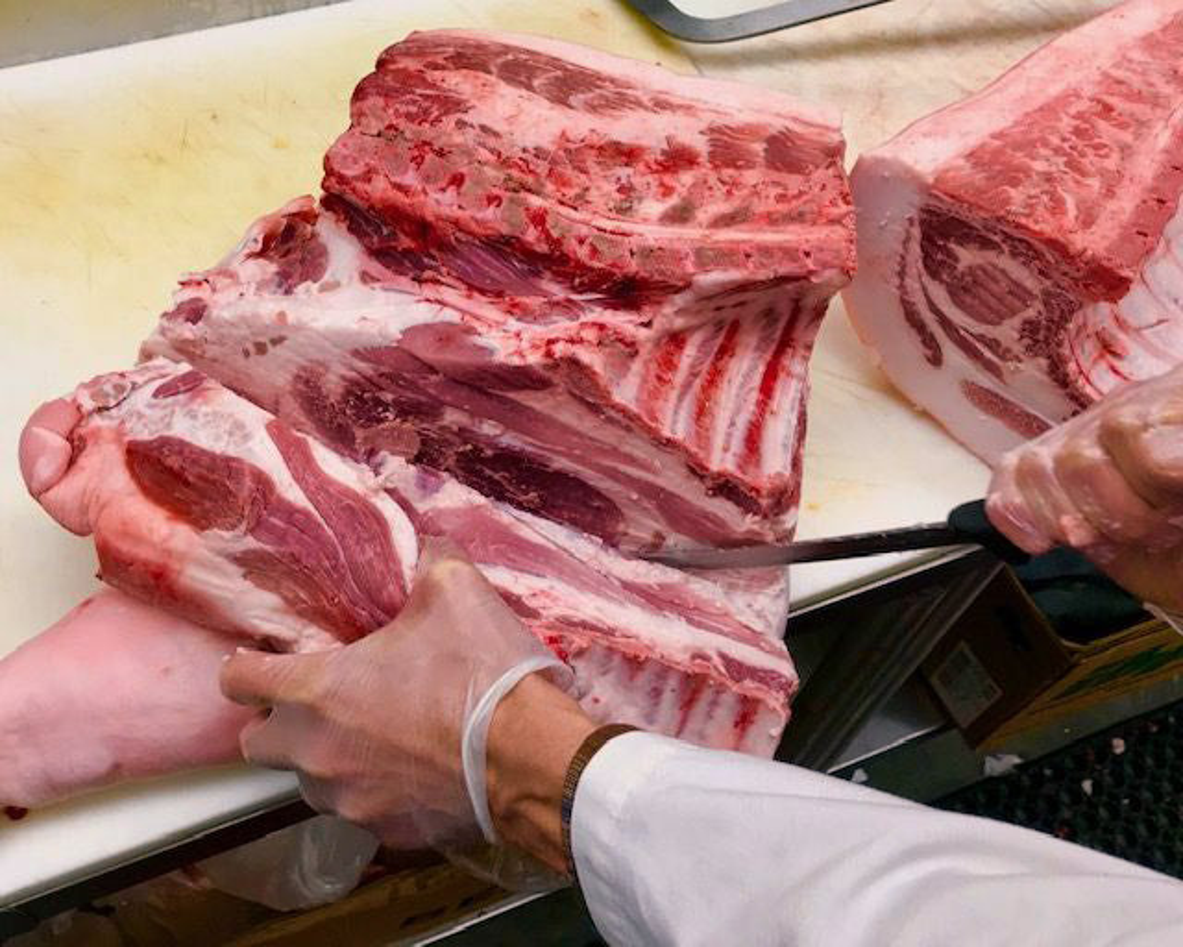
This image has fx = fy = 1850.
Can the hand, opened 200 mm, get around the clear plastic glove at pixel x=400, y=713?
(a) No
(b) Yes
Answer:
b
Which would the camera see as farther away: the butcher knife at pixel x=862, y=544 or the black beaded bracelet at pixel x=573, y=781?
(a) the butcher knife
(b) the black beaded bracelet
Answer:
a
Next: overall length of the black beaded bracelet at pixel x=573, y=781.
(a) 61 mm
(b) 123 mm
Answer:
a
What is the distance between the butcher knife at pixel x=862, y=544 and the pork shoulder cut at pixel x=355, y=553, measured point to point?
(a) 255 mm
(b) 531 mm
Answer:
a
